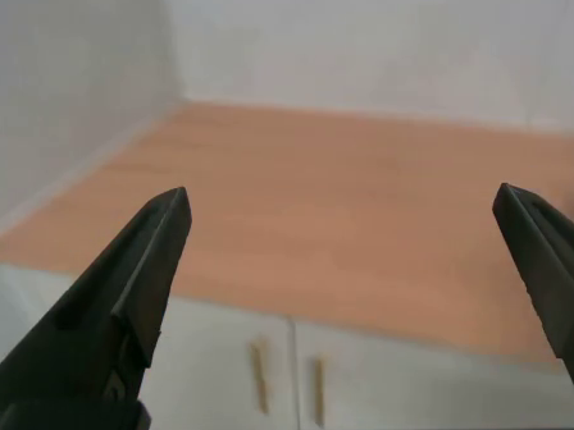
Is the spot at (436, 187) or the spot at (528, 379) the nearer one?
The spot at (528, 379)
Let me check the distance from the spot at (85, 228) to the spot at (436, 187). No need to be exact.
53 centimetres
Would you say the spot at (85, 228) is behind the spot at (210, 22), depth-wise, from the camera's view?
No
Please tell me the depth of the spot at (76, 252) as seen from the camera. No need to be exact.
57 centimetres
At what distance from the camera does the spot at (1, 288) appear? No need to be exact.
63 centimetres
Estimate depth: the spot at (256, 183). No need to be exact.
68 centimetres
